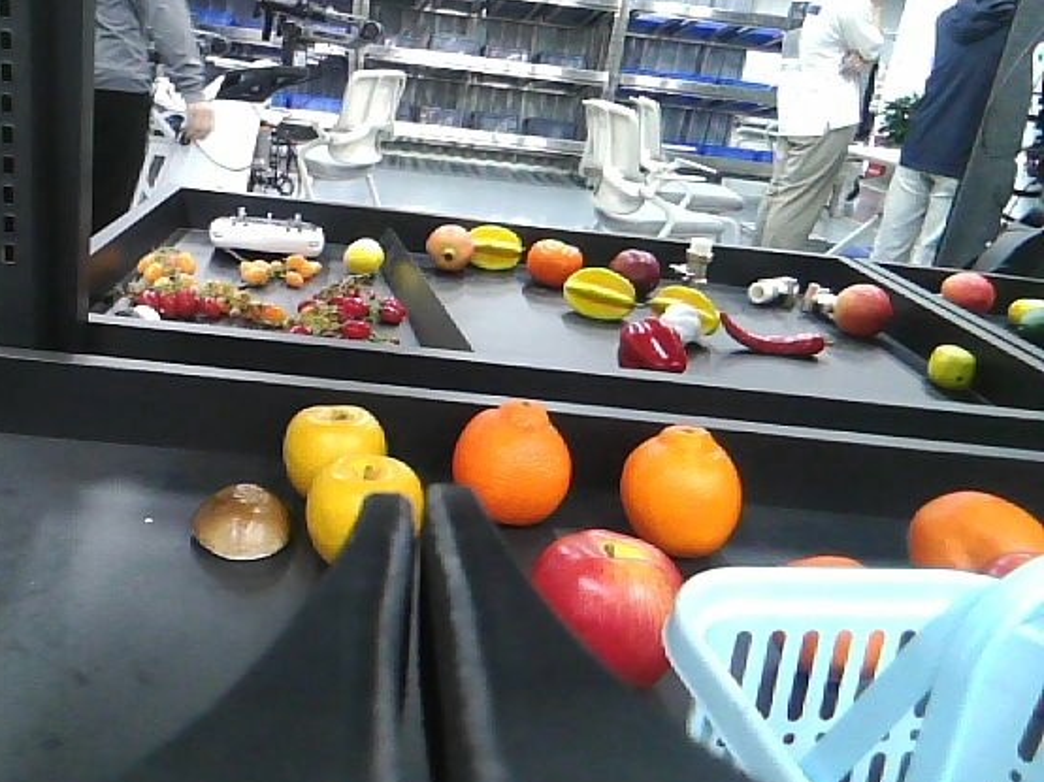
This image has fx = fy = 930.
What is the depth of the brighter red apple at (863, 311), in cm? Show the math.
Real size ≈ 7.1 cm
Edge pixels: (863, 285), (863, 336)
Size in the image = 336 − 285 = 51 px
Depth = focal length × real size / size in the image = 930 × 7.1 / 51 = 129.5 cm
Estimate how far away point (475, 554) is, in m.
0.096
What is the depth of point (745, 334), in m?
1.204
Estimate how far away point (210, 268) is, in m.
1.268
